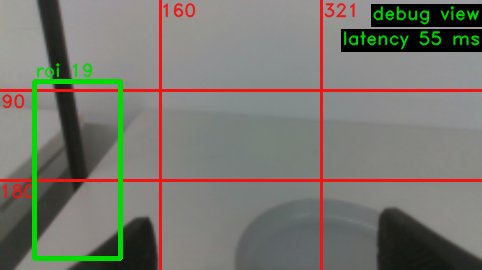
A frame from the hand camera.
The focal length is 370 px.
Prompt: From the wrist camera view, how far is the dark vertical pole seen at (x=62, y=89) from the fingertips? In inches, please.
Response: Close to 14.1 in.

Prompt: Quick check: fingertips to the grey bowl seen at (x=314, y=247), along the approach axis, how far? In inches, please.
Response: Around 7.8 in to go.

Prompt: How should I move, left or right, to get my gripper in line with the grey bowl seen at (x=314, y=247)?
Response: Confirmed: right.

